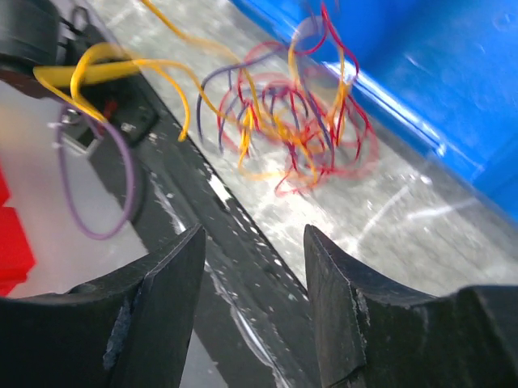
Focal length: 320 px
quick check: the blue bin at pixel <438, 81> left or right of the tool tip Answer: right
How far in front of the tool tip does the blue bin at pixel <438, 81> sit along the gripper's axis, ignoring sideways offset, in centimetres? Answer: 14.4
